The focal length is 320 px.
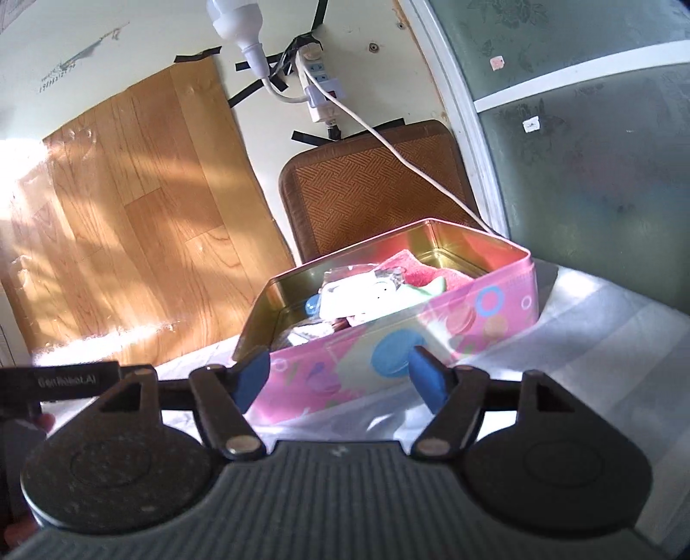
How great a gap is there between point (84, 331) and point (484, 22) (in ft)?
3.284

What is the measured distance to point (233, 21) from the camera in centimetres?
34.7

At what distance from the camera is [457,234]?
44.3 centimetres

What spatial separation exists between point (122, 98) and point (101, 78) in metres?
0.098

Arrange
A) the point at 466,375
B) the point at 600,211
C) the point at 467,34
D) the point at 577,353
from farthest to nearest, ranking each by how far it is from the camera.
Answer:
the point at 467,34, the point at 600,211, the point at 577,353, the point at 466,375

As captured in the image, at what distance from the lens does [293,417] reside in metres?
0.275

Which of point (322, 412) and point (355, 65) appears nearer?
point (322, 412)

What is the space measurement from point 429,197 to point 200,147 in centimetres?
44.9

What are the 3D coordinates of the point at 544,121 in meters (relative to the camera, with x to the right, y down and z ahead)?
(0.307, -0.228, 0.359)

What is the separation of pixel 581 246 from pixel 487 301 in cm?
29.3

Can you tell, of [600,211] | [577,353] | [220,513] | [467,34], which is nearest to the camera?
[220,513]

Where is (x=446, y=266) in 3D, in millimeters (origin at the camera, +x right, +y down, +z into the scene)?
(181, -17, 503)

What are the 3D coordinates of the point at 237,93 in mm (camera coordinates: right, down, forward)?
(-185, -346, 518)

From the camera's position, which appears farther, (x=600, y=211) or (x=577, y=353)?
(x=600, y=211)

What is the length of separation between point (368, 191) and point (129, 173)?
0.466 m

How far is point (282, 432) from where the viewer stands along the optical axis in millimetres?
261

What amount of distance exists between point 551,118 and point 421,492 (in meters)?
0.495

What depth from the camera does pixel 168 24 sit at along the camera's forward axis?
445 mm

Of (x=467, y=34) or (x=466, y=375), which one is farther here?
(x=467, y=34)

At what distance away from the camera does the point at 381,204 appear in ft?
1.930

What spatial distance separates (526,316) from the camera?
261 millimetres

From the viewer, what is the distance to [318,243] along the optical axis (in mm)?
591

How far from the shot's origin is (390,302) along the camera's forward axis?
334 millimetres
